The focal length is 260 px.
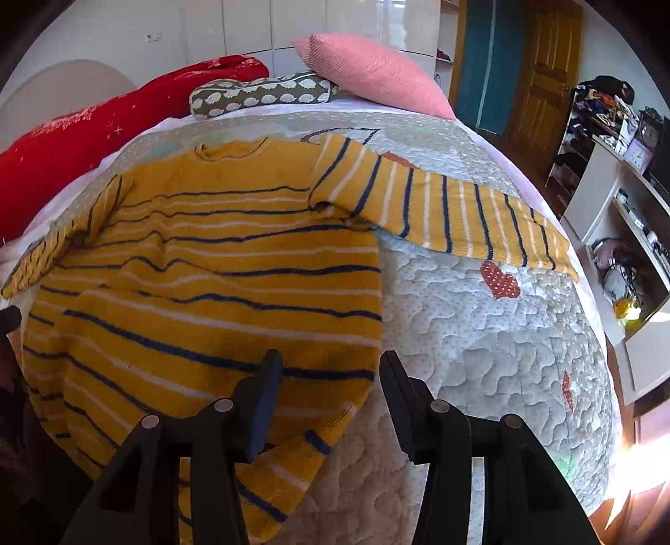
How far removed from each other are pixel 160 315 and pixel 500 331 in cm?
22.9

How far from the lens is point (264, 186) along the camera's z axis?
0.261 m

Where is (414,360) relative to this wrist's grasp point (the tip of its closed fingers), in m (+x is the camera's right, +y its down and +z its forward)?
(0.050, 0.006, 0.017)

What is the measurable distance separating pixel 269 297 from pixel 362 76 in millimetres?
561

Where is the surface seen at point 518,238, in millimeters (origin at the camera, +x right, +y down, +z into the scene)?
(186, -50, 202)

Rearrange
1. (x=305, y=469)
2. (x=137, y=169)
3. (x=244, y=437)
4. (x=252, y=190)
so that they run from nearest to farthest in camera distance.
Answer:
1. (x=244, y=437)
2. (x=305, y=469)
3. (x=252, y=190)
4. (x=137, y=169)

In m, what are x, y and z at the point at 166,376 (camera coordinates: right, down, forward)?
(-0.093, 0.049, 0.119)

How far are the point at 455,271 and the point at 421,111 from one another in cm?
56.6

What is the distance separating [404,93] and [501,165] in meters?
0.314

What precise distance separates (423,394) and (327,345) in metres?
0.067

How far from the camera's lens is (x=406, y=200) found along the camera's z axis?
229mm

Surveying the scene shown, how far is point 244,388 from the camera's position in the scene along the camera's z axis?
0.090 m

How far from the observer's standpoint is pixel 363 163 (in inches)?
9.40

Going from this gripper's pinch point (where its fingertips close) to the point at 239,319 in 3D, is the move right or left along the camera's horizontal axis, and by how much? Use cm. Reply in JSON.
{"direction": "left", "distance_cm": 5.4}

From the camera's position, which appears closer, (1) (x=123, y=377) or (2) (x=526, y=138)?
(1) (x=123, y=377)

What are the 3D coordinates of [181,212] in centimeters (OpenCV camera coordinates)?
(-15.8, -8.1, 23.3)

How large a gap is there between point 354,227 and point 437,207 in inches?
3.75

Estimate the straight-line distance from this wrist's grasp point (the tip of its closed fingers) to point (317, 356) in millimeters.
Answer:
9

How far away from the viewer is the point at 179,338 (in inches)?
5.08

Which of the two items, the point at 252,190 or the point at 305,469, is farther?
the point at 252,190

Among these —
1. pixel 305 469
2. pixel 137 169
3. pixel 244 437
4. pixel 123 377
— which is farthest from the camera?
pixel 137 169

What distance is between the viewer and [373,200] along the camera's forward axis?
20.1cm

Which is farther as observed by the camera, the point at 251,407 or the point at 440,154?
the point at 440,154

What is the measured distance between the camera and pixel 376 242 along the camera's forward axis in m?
0.196

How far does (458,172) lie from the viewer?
0.960 ft

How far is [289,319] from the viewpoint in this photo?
14.8cm

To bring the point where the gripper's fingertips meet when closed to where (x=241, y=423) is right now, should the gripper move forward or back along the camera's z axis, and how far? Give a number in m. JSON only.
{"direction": "back", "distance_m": 0.058}
